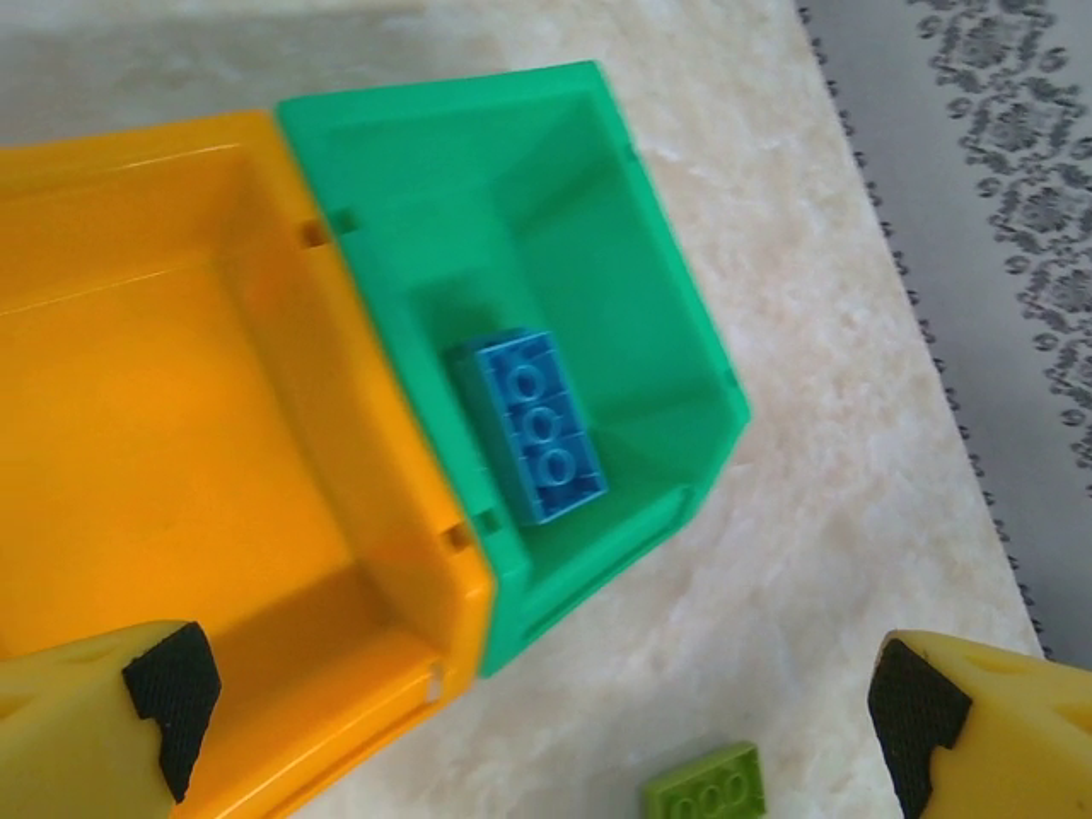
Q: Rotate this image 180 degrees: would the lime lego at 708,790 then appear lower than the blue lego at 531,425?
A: no
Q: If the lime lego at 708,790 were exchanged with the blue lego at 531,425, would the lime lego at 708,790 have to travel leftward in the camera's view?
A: yes
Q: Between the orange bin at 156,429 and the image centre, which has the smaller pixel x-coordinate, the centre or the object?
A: the object
